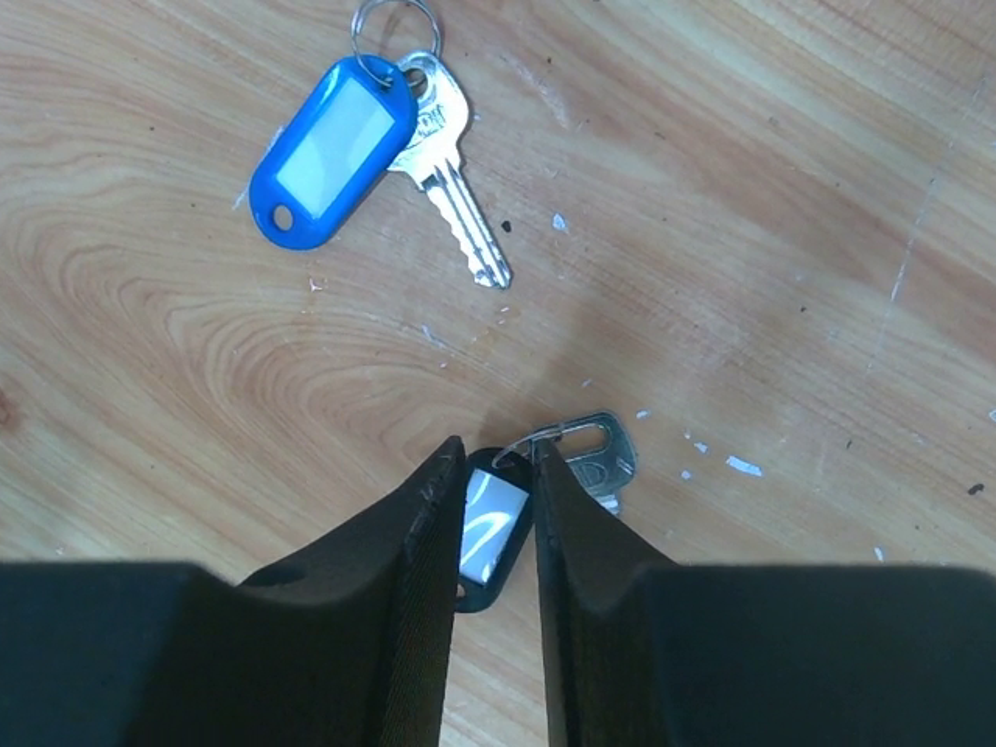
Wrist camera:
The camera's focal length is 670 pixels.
Query: What's the blue key at column 349, row 131's width (millimeters)? Just the number.
Result: 23
Query: Give an estimate of the overall length of the blue key at column 349, row 131. I need it in millimeters. Just the number.
Result: 48
